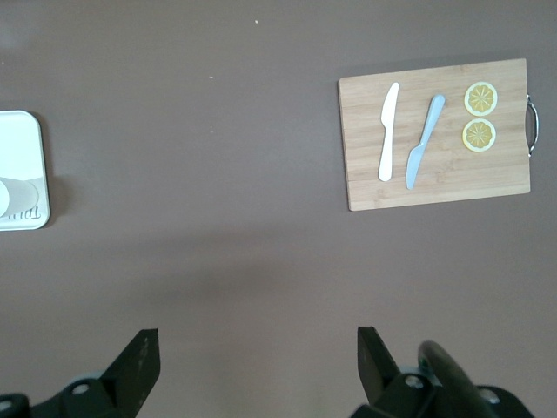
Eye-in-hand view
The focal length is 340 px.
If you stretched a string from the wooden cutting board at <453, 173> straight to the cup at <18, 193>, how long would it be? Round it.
About 78 cm

